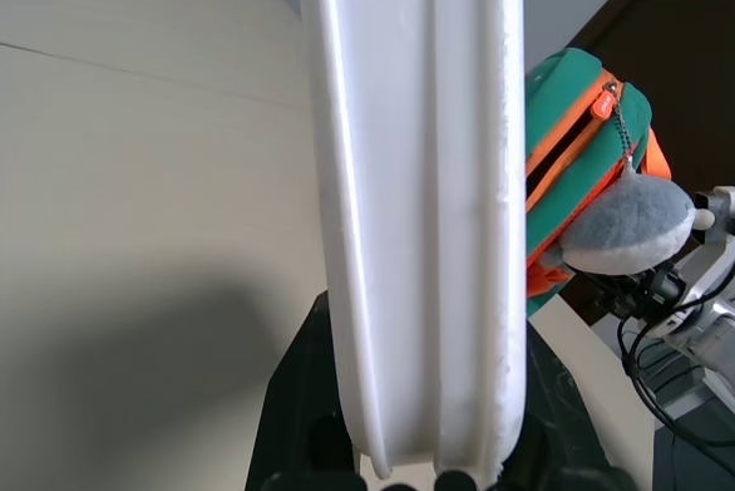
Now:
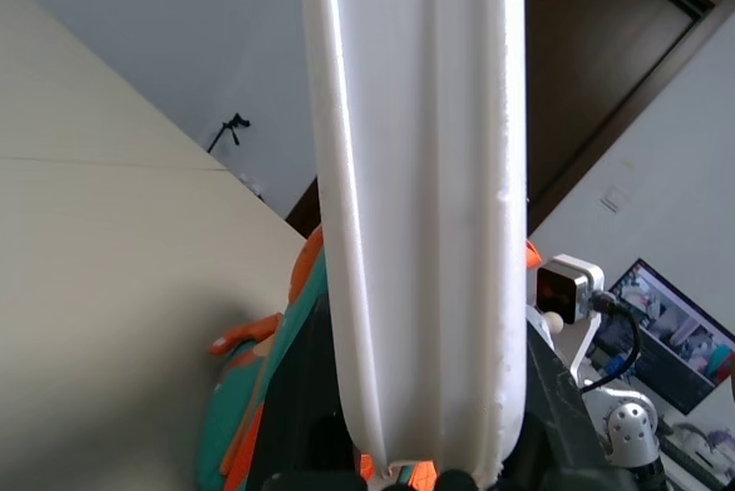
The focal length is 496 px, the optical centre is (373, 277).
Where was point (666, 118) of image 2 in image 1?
out of view
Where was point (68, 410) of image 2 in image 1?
[274, 350]
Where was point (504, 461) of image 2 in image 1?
on the gripper
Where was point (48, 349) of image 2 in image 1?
[257, 288]
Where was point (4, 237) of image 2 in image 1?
[222, 178]
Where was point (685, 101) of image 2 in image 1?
out of view
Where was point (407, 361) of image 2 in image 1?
moved
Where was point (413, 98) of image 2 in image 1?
moved
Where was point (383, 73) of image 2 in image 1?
moved
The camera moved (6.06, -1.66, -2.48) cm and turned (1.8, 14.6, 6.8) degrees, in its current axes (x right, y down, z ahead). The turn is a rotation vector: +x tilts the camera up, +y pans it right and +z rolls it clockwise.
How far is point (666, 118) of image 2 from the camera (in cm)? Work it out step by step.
In image 1: out of view, so can't triangulate
Depth ≈ 212.7 cm
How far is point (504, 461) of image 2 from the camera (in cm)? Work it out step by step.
In image 1: it moves with the camera, so can't triangulate
Depth ≈ 8.2 cm
